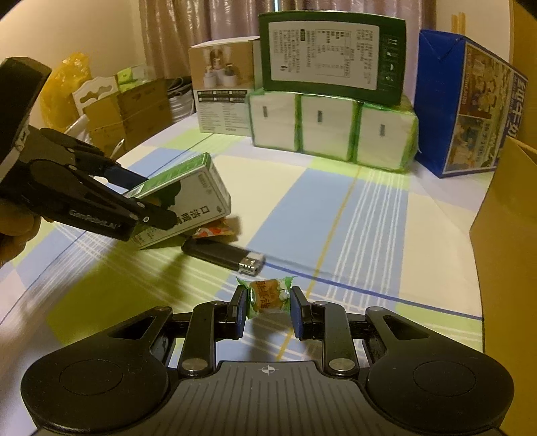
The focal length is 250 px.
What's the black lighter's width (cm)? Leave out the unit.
2.3
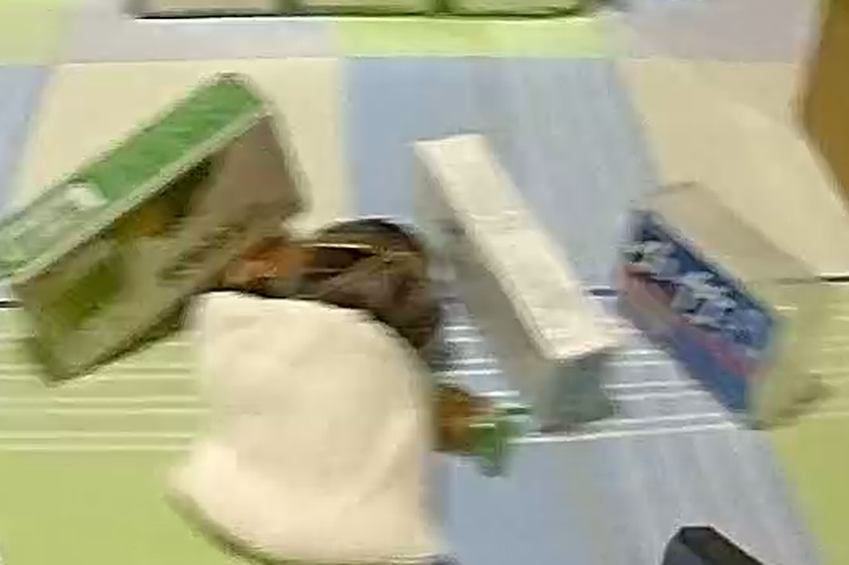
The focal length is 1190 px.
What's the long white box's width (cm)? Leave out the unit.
4.3
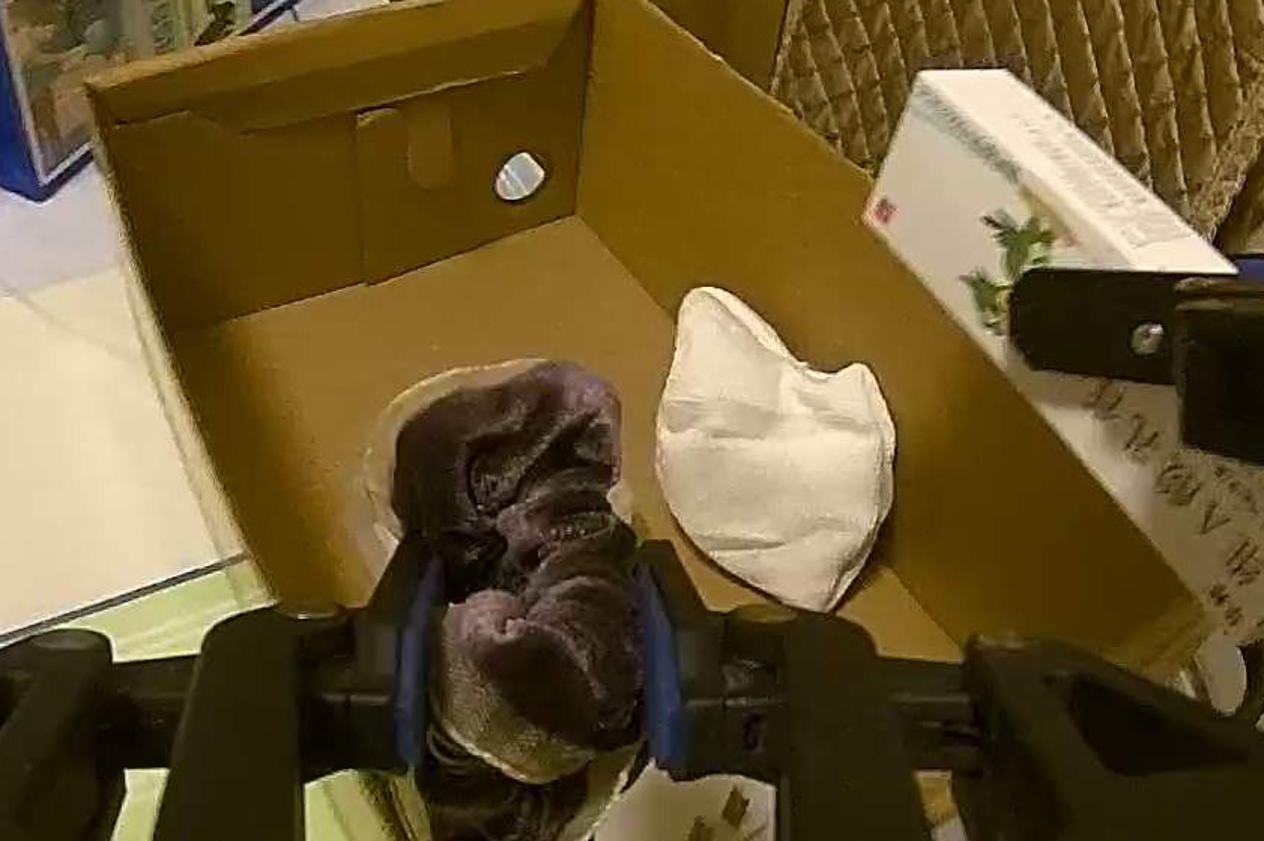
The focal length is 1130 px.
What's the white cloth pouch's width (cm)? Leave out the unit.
8.5
